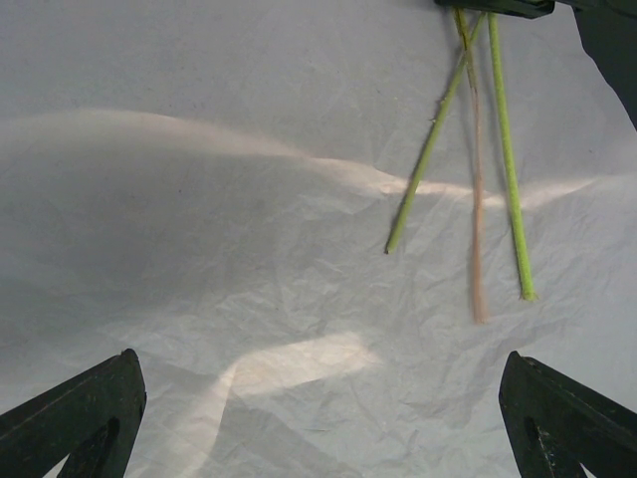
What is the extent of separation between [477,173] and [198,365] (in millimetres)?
242

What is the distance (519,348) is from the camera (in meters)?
0.287

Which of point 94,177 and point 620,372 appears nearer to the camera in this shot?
point 94,177

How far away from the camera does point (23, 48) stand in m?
0.200

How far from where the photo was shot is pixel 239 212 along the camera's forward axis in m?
0.229

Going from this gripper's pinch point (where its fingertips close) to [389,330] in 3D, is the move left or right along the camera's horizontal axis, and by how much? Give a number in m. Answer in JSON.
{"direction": "right", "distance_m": 0.045}

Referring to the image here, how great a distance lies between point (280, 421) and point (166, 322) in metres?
0.084

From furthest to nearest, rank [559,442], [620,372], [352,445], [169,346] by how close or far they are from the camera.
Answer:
[620,372] > [352,445] > [169,346] > [559,442]

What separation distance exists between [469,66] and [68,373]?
348 millimetres

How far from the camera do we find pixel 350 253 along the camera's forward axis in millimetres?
254

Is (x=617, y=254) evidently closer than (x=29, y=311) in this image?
No

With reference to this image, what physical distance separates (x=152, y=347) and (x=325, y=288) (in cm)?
10.3

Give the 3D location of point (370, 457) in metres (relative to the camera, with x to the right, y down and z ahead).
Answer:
(0.031, 0.129, 0.233)

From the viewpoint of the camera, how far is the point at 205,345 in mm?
210

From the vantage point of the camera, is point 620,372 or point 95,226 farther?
point 620,372

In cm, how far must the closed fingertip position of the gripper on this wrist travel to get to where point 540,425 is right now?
4.8

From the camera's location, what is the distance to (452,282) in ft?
0.913

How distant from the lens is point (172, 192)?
0.706 ft

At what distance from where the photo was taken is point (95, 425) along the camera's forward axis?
0.250ft

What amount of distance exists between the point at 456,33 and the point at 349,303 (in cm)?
24.6

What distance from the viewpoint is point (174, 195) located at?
21.6cm

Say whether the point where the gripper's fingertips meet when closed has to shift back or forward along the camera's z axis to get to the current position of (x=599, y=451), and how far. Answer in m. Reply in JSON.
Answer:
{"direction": "back", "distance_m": 0.033}

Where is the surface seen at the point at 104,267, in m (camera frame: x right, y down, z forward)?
(-0.107, 0.013, 0.193)

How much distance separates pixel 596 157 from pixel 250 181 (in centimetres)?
31.9

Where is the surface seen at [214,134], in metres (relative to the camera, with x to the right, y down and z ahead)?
(-0.062, -0.063, 0.231)

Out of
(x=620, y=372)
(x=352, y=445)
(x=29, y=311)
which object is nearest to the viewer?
(x=29, y=311)

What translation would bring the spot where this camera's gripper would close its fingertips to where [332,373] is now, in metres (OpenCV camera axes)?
(0.007, 0.046, 0.140)
